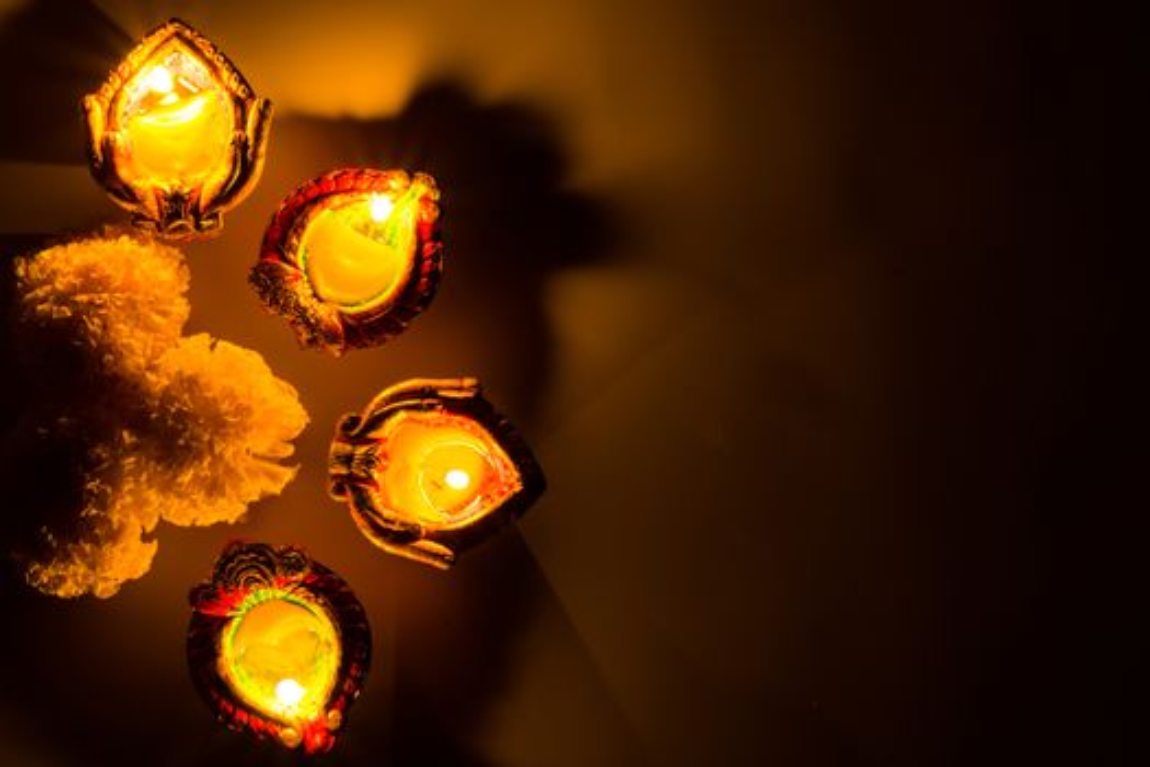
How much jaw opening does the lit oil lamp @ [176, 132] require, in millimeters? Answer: 63 millimeters.
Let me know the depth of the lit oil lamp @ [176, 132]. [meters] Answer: 0.543 meters.
